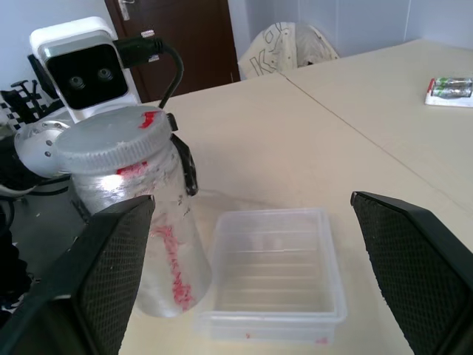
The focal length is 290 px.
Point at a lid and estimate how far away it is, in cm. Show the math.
Location: (114, 140)
Edge pixels: (56, 155), (169, 125)
Apparent size = sqrt((169 - 56)^2 + (155 - 125)^2) = 117 px
Physical size ≈ 4.9 cm
Depth = focal length * physical size / apparent size = 290 * 4.9 / 117 = 12.1 cm
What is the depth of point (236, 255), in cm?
27.6
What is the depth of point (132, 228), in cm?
8.1
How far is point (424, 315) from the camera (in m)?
0.07
